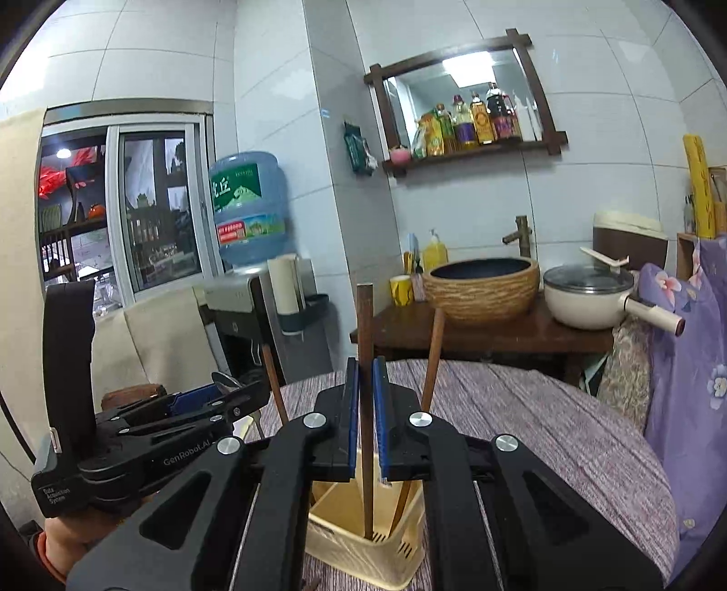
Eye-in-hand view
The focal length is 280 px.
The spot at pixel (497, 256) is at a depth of 1.003 m.
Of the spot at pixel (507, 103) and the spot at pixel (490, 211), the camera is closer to the spot at pixel (507, 103).
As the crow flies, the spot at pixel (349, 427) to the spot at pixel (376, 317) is 0.934 m.
